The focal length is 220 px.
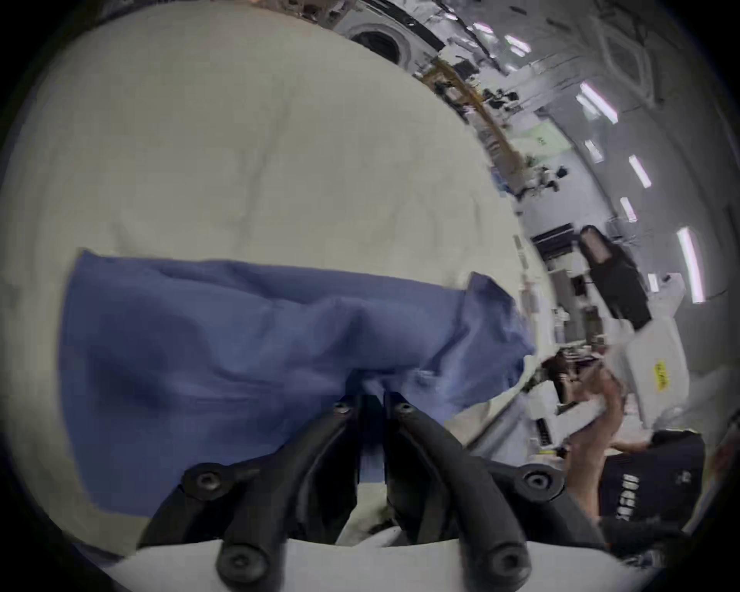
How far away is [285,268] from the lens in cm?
12.7

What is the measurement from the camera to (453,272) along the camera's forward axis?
0.264 metres

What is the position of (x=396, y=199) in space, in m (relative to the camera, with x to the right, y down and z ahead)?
(0.028, -0.106, 0.221)

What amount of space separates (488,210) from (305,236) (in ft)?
1.617

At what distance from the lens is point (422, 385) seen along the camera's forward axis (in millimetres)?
131

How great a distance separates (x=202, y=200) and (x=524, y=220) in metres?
5.335

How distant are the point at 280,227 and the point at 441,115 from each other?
0.741 meters

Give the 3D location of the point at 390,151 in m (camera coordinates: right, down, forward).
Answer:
(0.026, -0.187, 0.243)

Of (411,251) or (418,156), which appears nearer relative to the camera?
(411,251)

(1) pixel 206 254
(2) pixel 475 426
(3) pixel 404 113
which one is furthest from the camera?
(3) pixel 404 113

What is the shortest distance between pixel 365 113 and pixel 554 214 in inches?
204.77

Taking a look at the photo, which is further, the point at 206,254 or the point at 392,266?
the point at 392,266

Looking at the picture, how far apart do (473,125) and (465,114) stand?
372 mm

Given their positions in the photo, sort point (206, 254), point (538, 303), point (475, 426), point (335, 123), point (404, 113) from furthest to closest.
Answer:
point (538, 303) → point (404, 113) → point (475, 426) → point (335, 123) → point (206, 254)

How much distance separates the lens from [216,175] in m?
0.107

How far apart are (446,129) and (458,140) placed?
0.067 meters

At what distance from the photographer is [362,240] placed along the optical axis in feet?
0.578

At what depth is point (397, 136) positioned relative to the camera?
0.270 meters

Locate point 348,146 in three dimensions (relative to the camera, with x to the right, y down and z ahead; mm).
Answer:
(-23, -157, 194)

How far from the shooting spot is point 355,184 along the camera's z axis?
0.187 metres

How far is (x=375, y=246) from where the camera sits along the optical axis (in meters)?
0.185

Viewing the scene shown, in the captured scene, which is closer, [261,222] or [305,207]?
[261,222]

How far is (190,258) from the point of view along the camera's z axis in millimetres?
92
